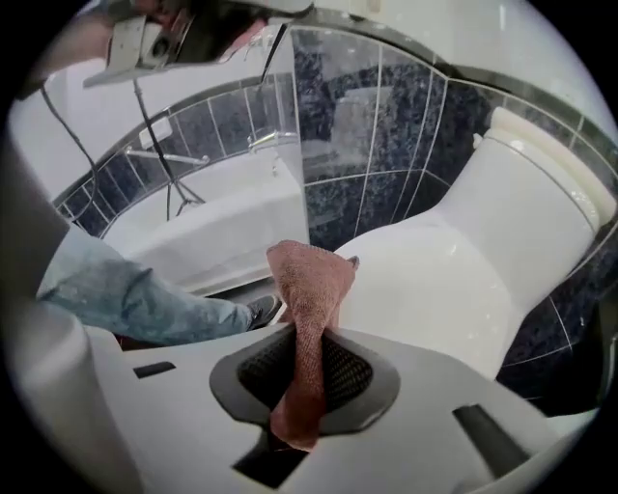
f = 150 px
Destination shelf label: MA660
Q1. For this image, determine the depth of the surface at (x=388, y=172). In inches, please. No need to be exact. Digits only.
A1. 19

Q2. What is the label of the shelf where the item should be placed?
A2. MA660

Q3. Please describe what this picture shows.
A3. The picture shows a fisheye view of a bathroom with dark blue tiled walls, in which a gripper holds a piece of fabric near white fixtures while a person stands to the left.

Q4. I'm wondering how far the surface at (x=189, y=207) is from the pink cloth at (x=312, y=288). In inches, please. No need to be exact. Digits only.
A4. 33

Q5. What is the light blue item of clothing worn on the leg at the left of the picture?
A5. A pair of jeans

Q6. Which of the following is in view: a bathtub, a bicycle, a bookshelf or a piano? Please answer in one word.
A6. Bathtub

